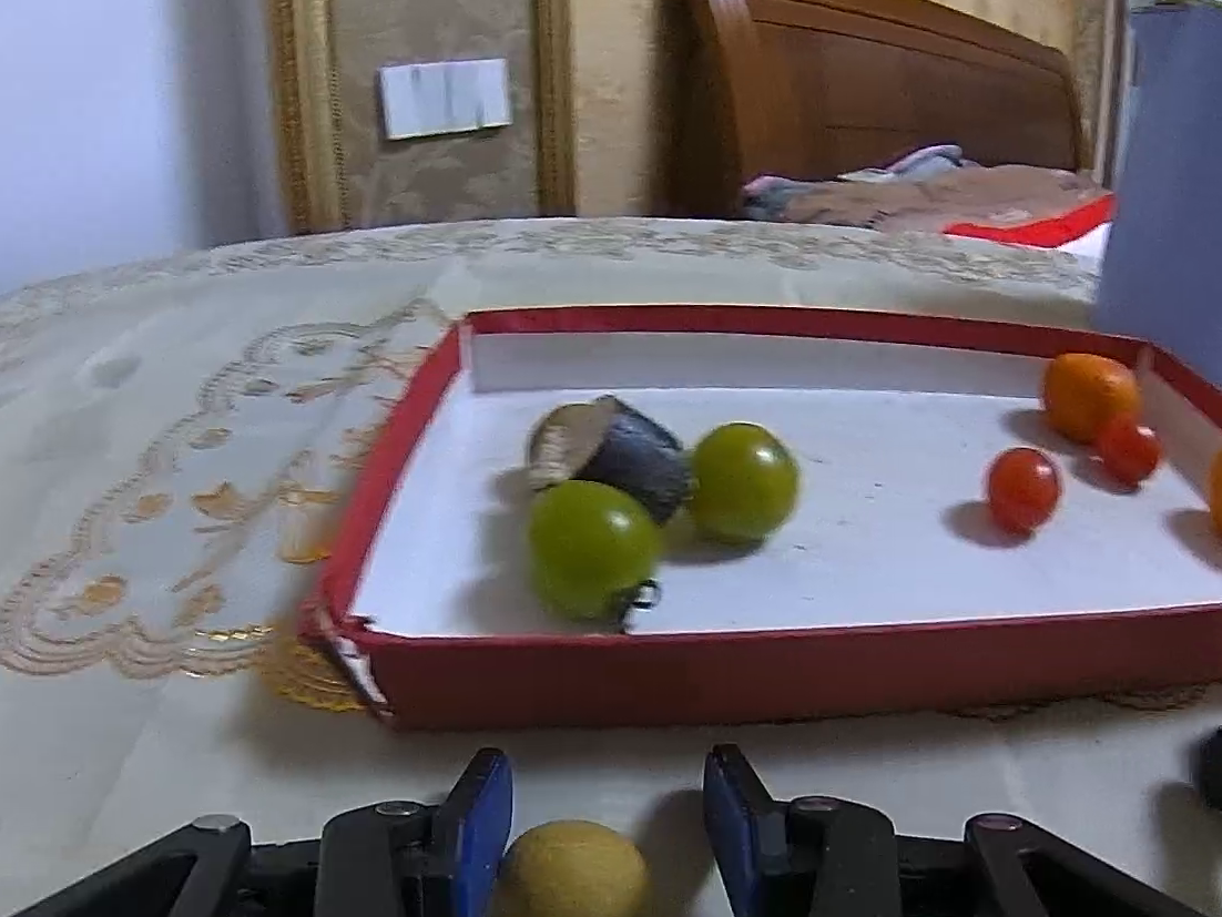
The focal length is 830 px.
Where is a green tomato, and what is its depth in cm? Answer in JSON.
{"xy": [742, 476], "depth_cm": 22.8}
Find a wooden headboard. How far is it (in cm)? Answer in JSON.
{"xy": [797, 70], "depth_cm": 115.9}
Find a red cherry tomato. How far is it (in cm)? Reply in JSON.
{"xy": [1019, 480], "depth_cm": 23.6}
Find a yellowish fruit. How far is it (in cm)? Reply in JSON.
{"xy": [570, 900], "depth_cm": 12.2}
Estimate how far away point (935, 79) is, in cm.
144.6
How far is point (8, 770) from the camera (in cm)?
16.6
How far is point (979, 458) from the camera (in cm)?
28.6
